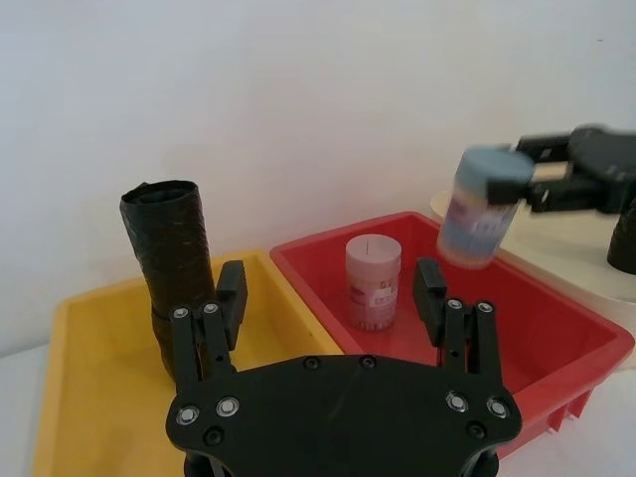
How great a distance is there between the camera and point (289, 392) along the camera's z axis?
10.8 centimetres

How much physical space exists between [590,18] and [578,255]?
0.32m

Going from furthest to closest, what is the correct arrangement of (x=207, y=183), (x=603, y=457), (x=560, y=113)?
1. (x=560, y=113)
2. (x=207, y=183)
3. (x=603, y=457)

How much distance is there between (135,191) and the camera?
0.866ft

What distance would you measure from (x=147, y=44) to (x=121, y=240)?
0.17 m

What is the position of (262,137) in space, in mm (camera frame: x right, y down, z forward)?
(-54, -101, 389)

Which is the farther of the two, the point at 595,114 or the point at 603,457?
the point at 595,114

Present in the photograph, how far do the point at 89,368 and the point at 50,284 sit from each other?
3.50 inches

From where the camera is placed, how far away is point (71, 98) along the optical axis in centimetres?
29.8

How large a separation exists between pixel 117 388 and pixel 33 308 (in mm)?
118

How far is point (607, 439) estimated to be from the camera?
0.28 metres

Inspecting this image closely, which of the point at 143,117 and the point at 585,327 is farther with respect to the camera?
the point at 143,117

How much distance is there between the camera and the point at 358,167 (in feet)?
1.51

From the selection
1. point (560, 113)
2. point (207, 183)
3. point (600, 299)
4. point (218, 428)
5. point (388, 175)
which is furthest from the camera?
point (560, 113)

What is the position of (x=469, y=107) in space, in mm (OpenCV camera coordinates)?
(195, -168, 497)

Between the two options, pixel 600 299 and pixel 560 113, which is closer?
pixel 600 299

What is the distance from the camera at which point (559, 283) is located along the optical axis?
0.33 metres

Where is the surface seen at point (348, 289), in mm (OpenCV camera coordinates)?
(31, 49, 384)

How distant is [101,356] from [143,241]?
0.17m

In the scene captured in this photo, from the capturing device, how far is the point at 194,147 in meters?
0.36

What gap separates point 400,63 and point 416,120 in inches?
2.85

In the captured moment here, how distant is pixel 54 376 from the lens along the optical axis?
0.845 ft

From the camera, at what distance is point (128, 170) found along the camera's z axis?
33.6cm
